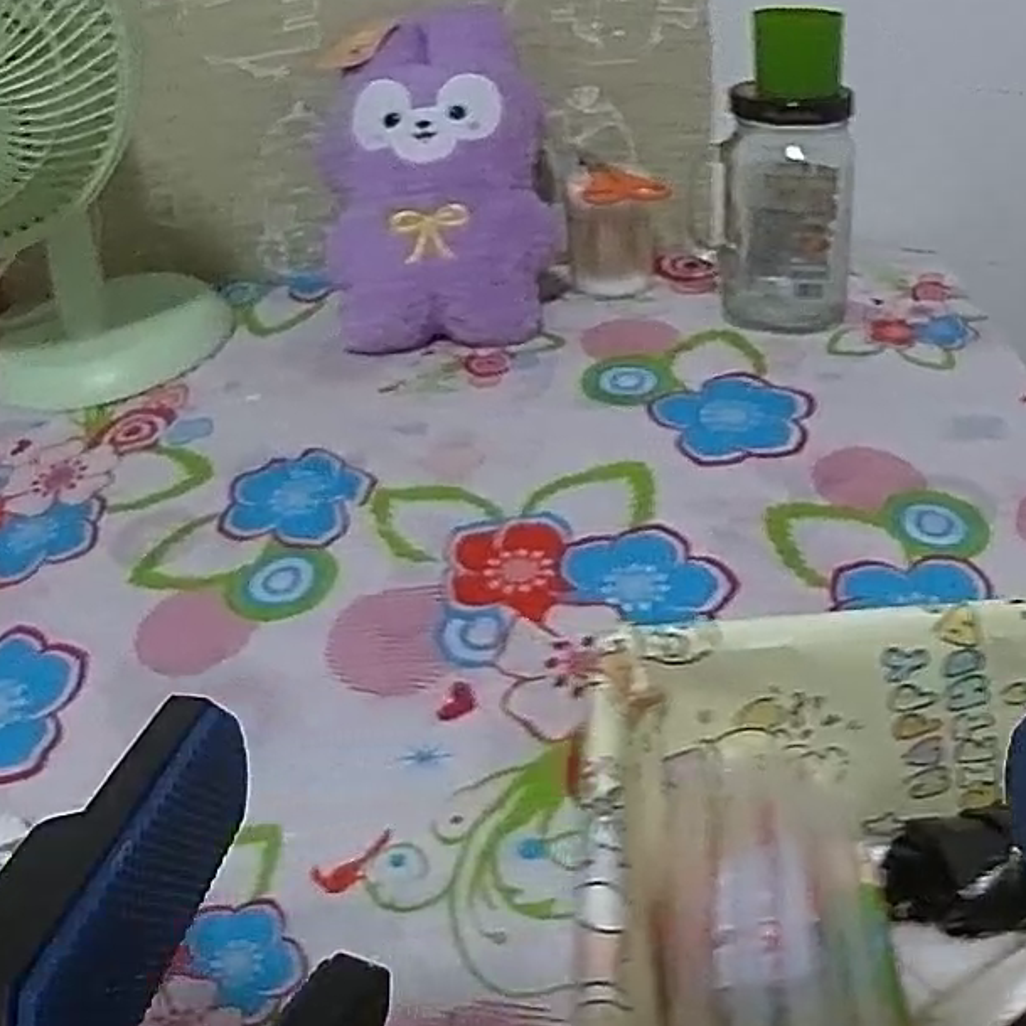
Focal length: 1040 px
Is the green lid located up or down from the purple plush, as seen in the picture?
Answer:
Up
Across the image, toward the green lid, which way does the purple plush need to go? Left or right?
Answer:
Right
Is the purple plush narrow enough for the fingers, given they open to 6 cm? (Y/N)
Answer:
N
